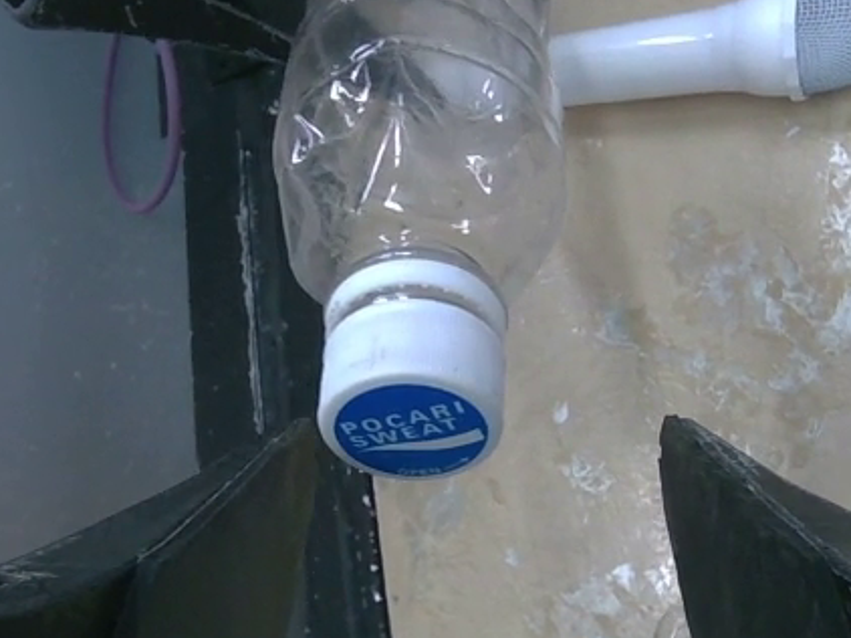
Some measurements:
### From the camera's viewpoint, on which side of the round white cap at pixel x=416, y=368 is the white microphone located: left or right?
right

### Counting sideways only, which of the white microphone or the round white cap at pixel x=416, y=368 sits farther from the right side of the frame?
the round white cap

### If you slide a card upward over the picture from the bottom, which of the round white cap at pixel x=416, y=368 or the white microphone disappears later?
the white microphone

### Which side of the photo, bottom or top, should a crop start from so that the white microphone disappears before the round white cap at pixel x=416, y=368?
top

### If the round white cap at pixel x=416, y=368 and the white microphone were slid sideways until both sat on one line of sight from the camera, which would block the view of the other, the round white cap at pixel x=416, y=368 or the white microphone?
the round white cap

